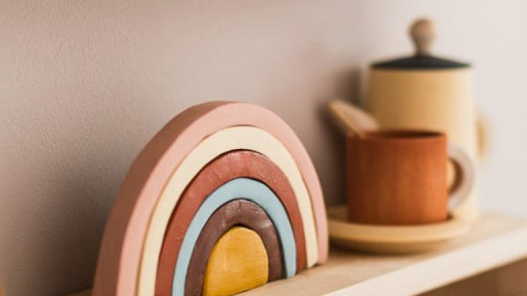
Q: How far off is the jar lid from whoever took this picture? Reply in plain English.
A: The jar lid sits about 1.008 meters away.
Q: Taking 0.4 meters as the threshold, is the clay rainbow decor beyond it from the camera?
A: Yes.
Q: which is nearer, the pink arch at 153,184 or the terracotta mug
Reply in plain English.
A: the pink arch
Q: What's the depth to the wooden saucer? Reply in plain English.
A: 0.919 meters from the camera.
